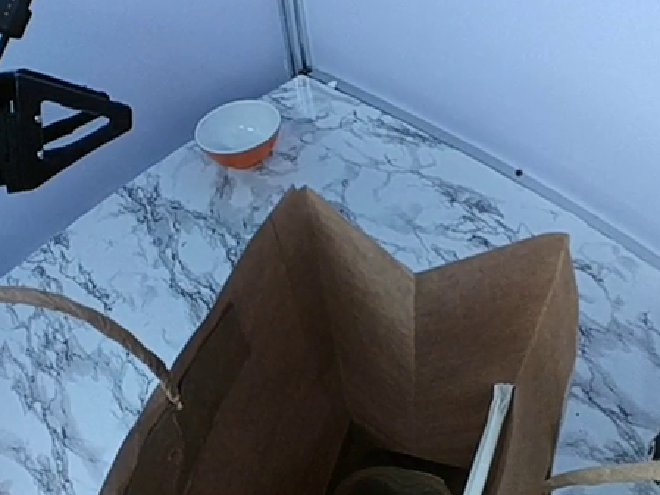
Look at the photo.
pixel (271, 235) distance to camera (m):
0.188
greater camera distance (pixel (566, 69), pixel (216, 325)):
pixel (566, 69)
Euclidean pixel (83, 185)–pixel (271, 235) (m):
0.628
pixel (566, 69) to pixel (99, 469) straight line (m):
0.651
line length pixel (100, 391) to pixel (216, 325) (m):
0.392
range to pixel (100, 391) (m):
0.484
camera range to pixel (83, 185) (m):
0.702
